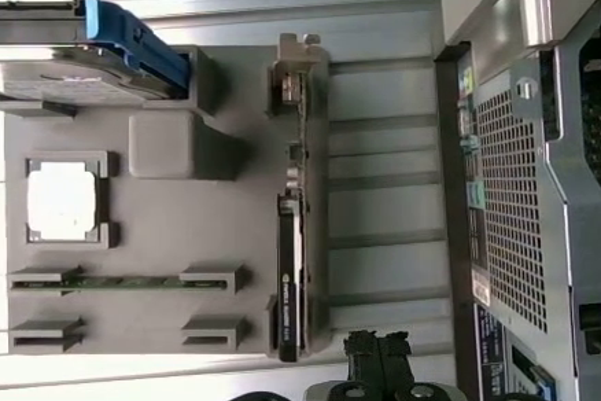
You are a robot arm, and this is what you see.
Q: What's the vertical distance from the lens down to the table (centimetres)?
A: approx. 37.0 cm
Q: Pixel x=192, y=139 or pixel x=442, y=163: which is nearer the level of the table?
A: pixel x=442, y=163
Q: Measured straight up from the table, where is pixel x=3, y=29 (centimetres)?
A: approx. 15.8 cm
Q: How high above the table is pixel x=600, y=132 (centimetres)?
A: approx. 1.8 cm
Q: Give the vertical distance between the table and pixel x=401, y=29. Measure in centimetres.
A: approx. 0.0 cm
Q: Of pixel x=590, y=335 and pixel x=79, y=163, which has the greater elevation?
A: pixel x=590, y=335
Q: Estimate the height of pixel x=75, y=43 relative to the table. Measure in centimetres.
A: approx. 15.7 cm
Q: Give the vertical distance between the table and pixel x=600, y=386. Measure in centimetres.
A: approx. 16.5 cm
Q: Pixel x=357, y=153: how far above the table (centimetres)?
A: approx. 0.0 cm
